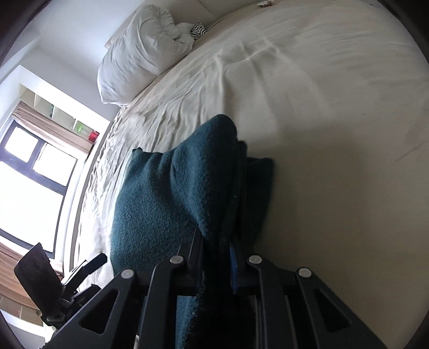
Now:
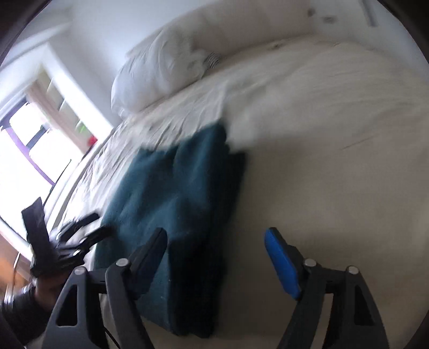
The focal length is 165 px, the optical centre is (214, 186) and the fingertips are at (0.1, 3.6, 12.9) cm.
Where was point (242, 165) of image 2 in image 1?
[271, 176]
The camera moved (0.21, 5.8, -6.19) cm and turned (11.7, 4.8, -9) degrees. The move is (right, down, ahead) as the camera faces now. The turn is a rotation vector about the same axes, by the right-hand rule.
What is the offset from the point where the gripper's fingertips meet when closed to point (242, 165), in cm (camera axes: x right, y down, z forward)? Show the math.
Match in image 1: (271, 176)
Lens distortion: small
Corrected for the turn = (271, 176) rotated by (-11.7, -4.8, 9) degrees = (255, 218)
Disparity in y = 218 − 165 = 53 px
Pixels from centre = 218 − 186 = 32 px
Depth = (focal length × move down − pixels from centre × move ahead) ÷ disparity = (165 × 5.8 − 32 × (-6.19)) ÷ 53 = (957 − (-198.08)) ÷ 53 = 1155.08 ÷ 53 = 21.8 cm
Right of the camera = (x − centre x) × depth ÷ focal length = (242 − 214) × 21.8 ÷ 165 = 3.7 cm
Down from the camera = (y − centre y) × depth ÷ focal length = (165 − 186) × 21.8 ÷ 165 = -2.8 cm
From the fingertips = (right, down, depth) − fingertips = (3.7, -2.8, 21.8) − (0.1, 3.6, 12.9) = (3.6, -6.4, 8.9) cm
Between the fingers? no
